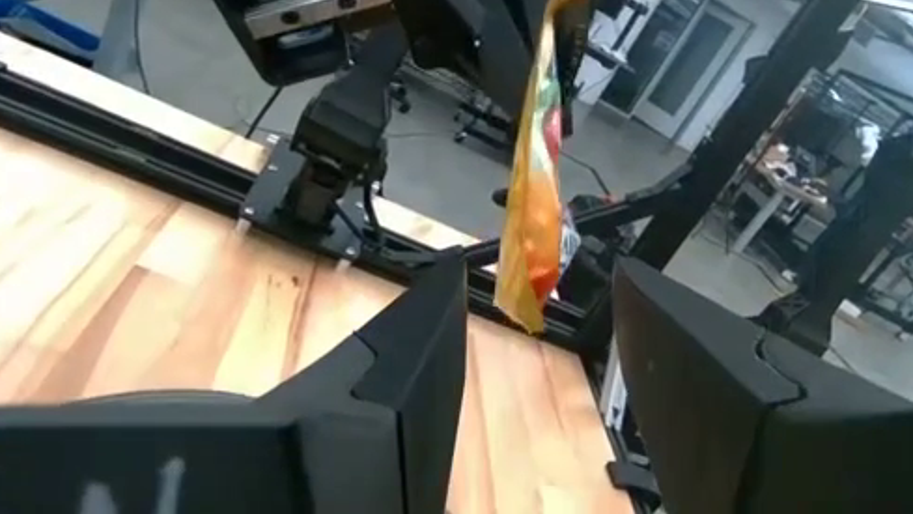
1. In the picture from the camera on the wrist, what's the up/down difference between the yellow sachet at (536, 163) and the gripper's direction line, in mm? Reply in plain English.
Aligning the fingers with the yellow sachet at (536, 163), as seen in the wrist camera, takes a vertical move of 21 millimetres up.
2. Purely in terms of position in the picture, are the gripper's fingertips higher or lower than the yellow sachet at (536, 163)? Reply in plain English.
In the picture, the gripper's fingertips appear lower than the yellow sachet at (536, 163).
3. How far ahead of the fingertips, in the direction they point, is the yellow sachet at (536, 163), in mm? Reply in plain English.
The forward distance from the fingertips along the gripper's pointing direction to the yellow sachet at (536, 163) is 9 millimetres.
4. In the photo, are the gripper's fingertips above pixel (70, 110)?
No.
